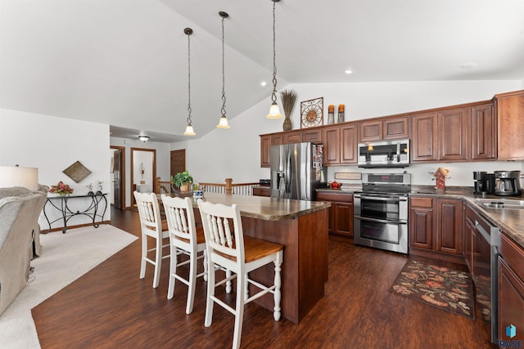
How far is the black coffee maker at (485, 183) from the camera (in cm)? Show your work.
Opposite edges: (482, 171), (482, 194)
Real size ≈ 30.6 cm
Apparent size = 194 - 171 = 23 px
Focal length ≈ 230 px
Depth = focal length * real size / apparent size = 230 * 30.6 / 23 = 306.0 cm
